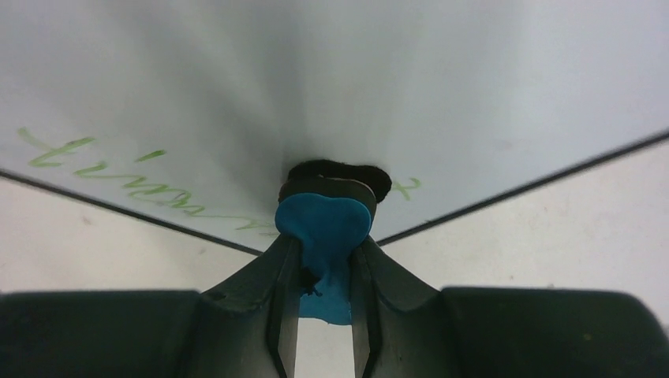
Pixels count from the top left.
Ranking the point at x=274, y=336 and the small blue eraser near x=323, y=224 by depth, the farther comes out as the small blue eraser near x=323, y=224.
Of the point at x=241, y=327 and the point at x=104, y=287, the one sitting further away is the point at x=104, y=287.
Between the point at x=297, y=182 and the point at x=606, y=193, the greater distance from the camera belongs to the point at x=606, y=193.
Along the camera's viewing axis, the point at x=339, y=82 is 0.09 metres out.
The real-world distance between the point at x=241, y=327 and the point at x=339, y=82 is approximately 0.07 metres.
The camera's distance to the point at x=194, y=119 comes out to 0.11 metres.
